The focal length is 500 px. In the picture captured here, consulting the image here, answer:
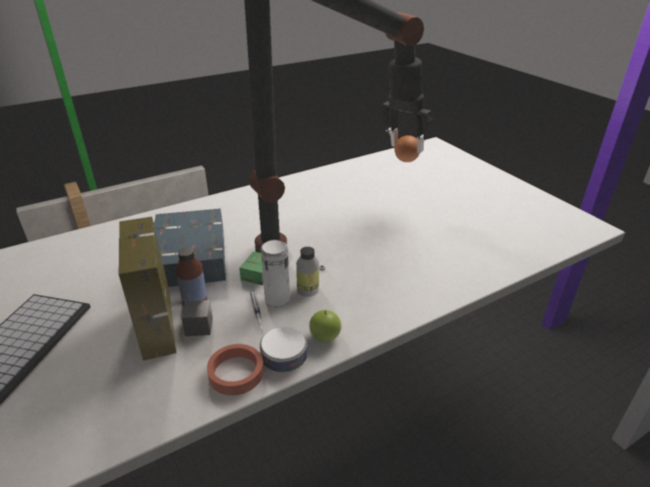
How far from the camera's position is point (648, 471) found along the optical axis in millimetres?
1645

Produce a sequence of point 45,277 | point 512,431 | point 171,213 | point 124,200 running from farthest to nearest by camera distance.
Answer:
1. point 124,200
2. point 512,431
3. point 171,213
4. point 45,277

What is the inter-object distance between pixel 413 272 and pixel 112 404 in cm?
65.4

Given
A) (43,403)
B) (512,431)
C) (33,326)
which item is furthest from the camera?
(512,431)

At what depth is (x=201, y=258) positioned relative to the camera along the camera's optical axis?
1060mm

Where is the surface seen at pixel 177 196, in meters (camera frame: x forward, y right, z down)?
(2.668, -0.783, -0.252)

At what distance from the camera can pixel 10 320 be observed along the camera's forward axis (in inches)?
38.01

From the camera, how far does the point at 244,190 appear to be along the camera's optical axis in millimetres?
1437

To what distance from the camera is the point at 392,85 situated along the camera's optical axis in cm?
113.5

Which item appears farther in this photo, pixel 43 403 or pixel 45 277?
pixel 45 277

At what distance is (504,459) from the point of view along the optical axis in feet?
5.50

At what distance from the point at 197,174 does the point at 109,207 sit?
0.47 m

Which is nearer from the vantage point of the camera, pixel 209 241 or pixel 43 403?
pixel 43 403

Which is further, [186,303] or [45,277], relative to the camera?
[45,277]

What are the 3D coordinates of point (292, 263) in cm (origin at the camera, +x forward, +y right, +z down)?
(114.9, -7.3, 4.6)

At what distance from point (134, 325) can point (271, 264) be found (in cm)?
26.5

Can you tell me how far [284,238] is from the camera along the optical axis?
1171mm

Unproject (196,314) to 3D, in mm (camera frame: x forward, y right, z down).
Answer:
(935, -240, 132)

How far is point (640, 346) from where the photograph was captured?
2.10 metres

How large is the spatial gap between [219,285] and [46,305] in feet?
1.11

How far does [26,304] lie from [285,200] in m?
0.67

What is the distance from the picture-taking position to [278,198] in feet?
3.56

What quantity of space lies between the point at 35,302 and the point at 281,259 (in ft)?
1.67
